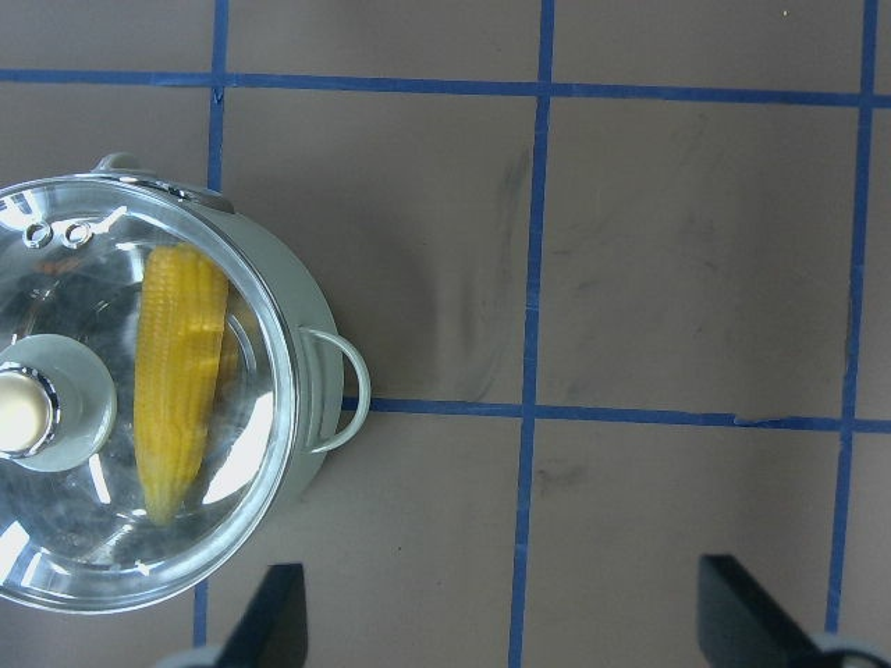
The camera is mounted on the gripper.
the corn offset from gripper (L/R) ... Left 176 mm
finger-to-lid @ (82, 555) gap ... 337 mm
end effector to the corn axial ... 236 mm
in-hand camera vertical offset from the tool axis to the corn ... Up 2 mm
